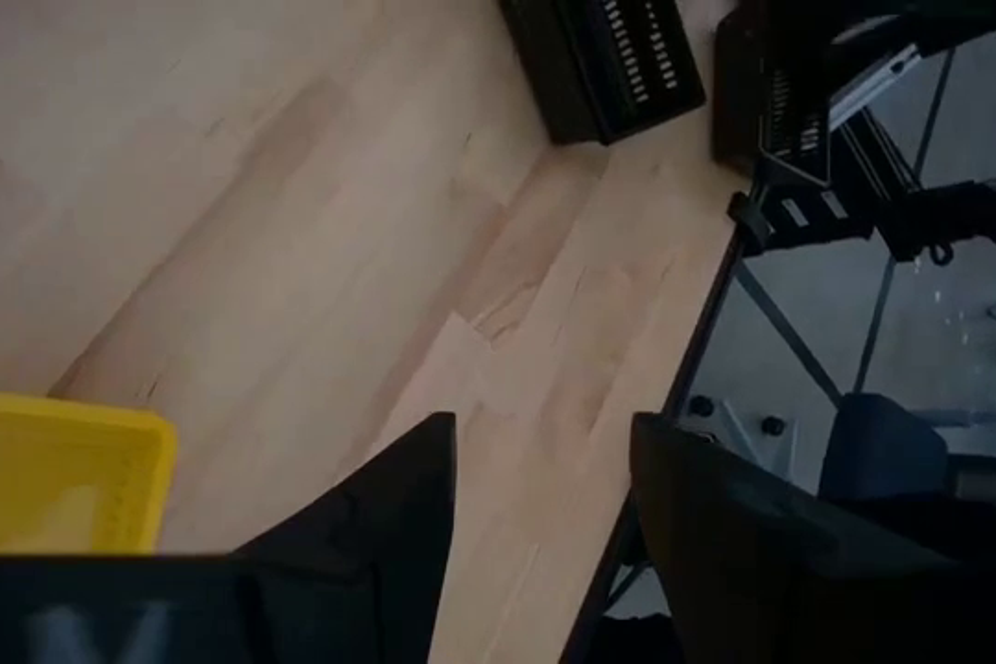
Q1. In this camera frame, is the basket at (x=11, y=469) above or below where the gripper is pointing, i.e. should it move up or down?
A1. down

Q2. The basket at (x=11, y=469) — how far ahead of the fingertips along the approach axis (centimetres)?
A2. 10.8 cm

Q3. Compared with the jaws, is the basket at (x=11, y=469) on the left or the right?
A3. left

